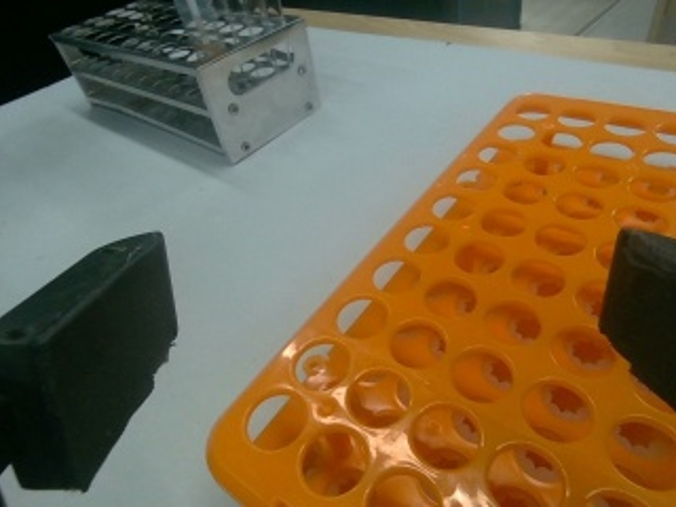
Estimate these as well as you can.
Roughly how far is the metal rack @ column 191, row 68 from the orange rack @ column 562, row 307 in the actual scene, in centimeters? 26.8 cm
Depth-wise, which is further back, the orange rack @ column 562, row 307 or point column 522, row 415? the orange rack @ column 562, row 307
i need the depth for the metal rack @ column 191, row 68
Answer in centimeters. 30.3 cm
